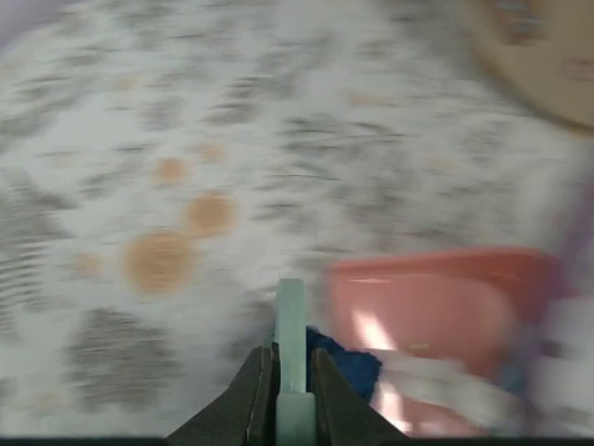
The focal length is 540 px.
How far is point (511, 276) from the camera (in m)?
0.294
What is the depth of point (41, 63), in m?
0.342
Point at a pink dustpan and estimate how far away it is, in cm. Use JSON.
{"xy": [433, 305], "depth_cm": 29.3}
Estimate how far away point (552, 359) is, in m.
0.164
